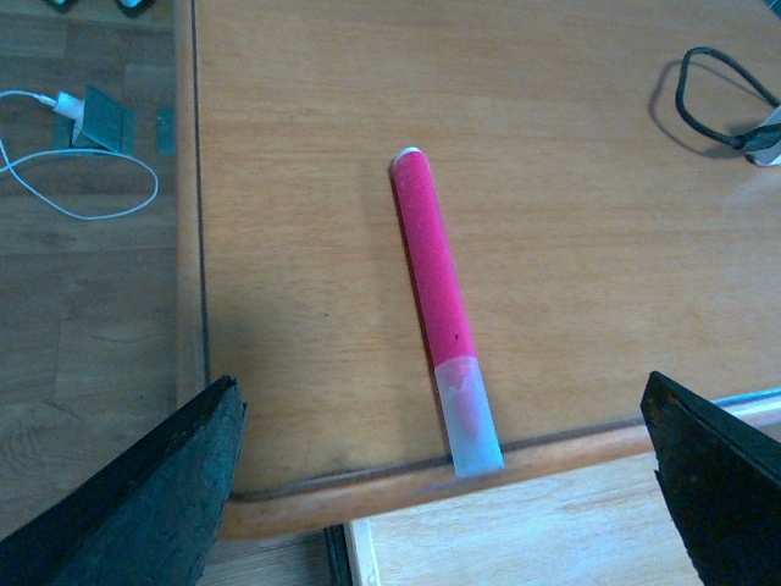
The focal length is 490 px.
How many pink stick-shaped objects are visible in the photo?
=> There is one pink stick-shaped object.
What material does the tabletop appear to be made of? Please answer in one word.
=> Wood
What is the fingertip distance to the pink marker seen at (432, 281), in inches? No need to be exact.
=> ~3 inches
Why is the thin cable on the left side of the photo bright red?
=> The thin cable on the left side is white, not bright red.
